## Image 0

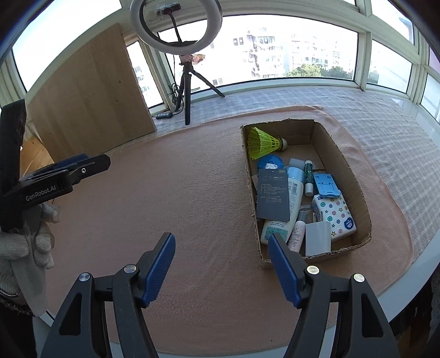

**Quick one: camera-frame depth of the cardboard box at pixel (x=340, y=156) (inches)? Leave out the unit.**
9

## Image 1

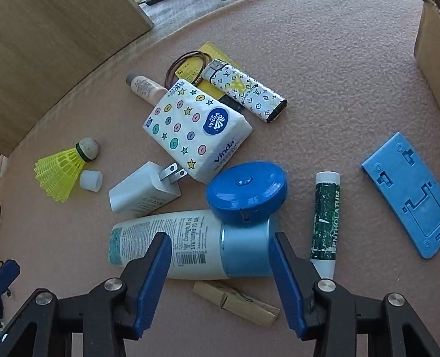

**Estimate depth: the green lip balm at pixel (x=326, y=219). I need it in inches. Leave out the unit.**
5

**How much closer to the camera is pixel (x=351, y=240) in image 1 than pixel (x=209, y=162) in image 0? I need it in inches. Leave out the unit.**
9

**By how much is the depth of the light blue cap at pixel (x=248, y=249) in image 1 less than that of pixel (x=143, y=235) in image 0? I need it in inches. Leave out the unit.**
6

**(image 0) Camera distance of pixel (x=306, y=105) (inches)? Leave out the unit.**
17

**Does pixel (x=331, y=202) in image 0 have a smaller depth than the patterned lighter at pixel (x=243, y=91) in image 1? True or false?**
false

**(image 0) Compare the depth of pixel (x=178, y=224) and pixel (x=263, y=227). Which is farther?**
pixel (x=178, y=224)

